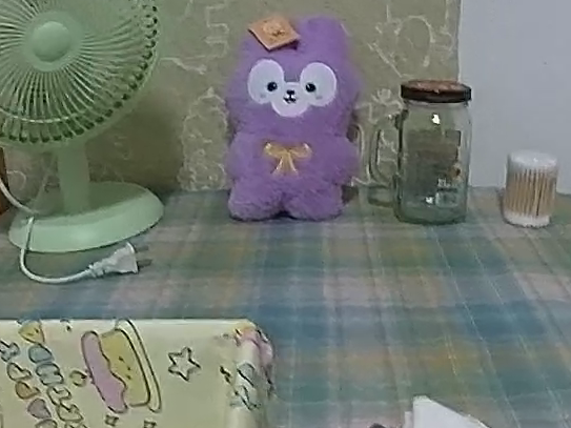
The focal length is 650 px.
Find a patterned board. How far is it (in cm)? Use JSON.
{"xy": [412, 9], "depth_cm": 67.2}
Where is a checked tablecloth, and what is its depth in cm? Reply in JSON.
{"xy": [443, 325], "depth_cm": 47.4}
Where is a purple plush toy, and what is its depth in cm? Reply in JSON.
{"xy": [287, 121], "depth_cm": 62.9}
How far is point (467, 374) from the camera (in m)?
0.42
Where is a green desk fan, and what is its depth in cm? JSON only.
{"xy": [49, 74], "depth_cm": 48.4}
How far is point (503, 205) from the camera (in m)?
0.68
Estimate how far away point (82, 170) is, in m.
0.63
